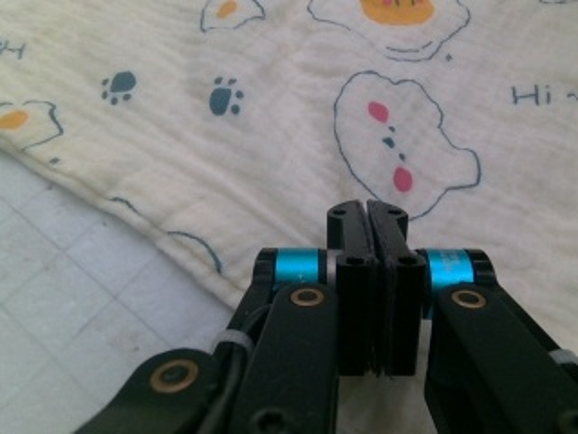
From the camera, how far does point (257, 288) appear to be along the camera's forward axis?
0.264 ft

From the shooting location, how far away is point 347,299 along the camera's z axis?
0.075 meters

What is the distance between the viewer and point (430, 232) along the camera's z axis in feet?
0.371

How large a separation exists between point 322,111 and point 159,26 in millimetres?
91

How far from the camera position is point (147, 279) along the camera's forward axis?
0.118 meters

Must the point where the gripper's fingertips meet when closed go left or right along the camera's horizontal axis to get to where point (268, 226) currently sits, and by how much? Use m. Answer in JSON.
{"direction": "left", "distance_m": 0.026}

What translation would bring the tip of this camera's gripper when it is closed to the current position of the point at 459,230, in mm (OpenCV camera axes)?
(33, -3, 5)

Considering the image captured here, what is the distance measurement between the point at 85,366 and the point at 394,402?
80 mm

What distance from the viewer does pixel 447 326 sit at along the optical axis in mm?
64

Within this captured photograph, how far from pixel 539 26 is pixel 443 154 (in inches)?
3.60

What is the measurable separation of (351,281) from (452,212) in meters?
0.063

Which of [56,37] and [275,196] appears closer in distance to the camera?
[275,196]

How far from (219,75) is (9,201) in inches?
3.38

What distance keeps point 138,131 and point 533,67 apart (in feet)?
0.518

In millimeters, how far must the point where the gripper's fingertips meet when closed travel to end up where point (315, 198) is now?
24

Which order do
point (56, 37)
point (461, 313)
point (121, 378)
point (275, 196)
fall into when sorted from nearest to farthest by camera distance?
point (461, 313)
point (121, 378)
point (275, 196)
point (56, 37)

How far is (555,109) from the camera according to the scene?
13.9 cm

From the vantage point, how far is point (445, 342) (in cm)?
6.5

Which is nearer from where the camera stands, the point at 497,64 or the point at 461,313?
the point at 461,313

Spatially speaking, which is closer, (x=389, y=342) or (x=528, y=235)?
(x=389, y=342)

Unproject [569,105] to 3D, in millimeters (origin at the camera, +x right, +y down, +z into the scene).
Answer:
(107, -43, 139)

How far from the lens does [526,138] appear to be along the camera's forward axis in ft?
0.437

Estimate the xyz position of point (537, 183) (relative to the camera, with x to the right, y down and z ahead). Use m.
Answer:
(0.083, -0.011, 0.124)

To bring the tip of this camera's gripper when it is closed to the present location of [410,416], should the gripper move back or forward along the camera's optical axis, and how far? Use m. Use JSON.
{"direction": "back", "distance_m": 0.018}

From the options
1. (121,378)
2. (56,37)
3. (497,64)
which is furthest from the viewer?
(56,37)

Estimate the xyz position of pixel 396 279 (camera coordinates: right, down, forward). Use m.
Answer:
(0.020, 0.012, 0.071)

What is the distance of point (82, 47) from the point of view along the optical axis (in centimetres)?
17.7
